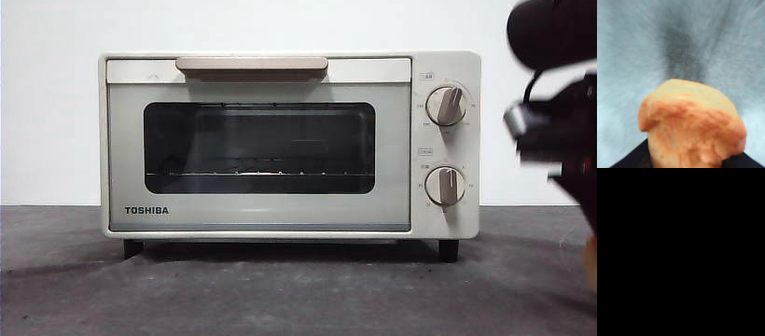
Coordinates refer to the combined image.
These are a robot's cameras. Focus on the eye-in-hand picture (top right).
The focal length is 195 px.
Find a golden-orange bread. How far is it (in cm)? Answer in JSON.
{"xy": [691, 132], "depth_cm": 7.8}
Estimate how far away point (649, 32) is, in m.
0.120
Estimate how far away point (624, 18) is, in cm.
11.7
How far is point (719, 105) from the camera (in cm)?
8.6
